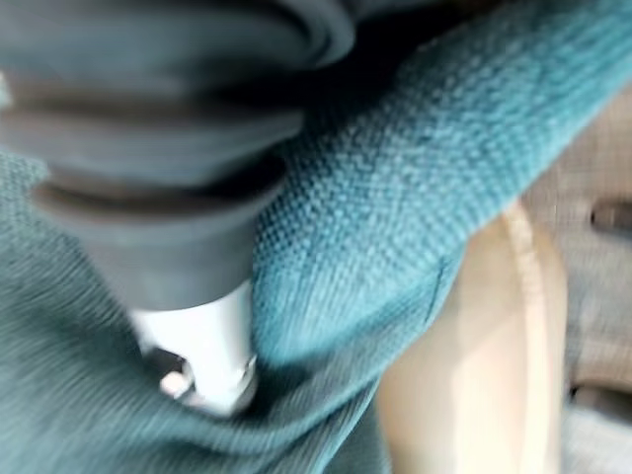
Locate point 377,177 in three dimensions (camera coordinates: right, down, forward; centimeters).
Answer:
(1.5, -1.5, 6.3)

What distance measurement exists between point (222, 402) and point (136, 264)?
42 mm

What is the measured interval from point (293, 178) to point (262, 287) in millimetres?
27

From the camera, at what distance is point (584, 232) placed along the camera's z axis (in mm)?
499

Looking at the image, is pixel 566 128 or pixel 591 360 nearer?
pixel 566 128

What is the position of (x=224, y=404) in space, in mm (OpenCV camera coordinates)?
(-19, 38, 79)

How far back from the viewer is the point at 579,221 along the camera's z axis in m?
0.503

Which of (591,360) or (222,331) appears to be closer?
(222,331)

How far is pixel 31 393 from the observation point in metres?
0.075

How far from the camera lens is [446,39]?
57 millimetres

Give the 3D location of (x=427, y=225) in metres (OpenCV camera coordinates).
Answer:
(0.026, -0.006, 0.064)

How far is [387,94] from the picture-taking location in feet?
0.200

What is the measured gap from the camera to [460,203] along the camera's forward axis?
62 millimetres

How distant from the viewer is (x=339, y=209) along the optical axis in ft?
0.215

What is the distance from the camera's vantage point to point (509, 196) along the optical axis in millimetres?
62

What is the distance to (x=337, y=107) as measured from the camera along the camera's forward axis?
6.3cm

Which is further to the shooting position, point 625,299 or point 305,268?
point 625,299

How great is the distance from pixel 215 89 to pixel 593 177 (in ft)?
2.159

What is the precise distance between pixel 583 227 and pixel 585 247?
0.032 metres

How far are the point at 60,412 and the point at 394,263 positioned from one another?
0.281 feet
